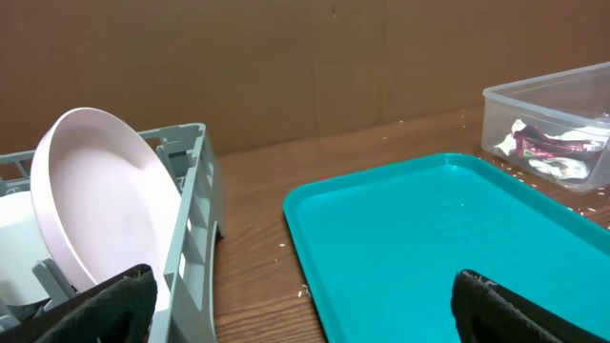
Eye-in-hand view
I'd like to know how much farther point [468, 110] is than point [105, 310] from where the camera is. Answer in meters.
About 0.607 m.
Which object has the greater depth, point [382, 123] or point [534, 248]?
Point [382, 123].
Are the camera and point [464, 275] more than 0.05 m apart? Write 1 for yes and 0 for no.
1
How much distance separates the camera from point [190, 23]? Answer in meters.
About 0.493 m.
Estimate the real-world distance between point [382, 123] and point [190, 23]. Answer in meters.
About 0.414 m.
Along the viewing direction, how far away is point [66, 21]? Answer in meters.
About 0.454 m.
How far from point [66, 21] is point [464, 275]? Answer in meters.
About 0.598 m.
